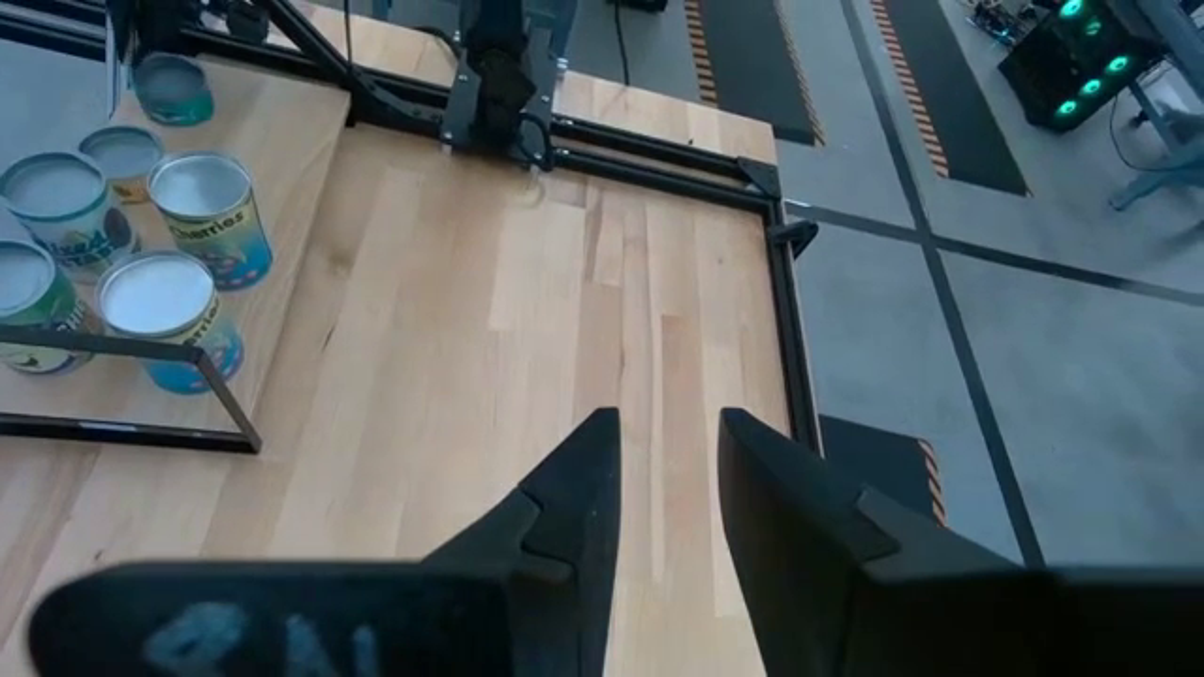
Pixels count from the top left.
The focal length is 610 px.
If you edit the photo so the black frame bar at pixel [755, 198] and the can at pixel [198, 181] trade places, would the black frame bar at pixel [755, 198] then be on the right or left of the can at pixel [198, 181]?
Left
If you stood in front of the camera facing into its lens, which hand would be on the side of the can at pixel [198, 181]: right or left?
Right
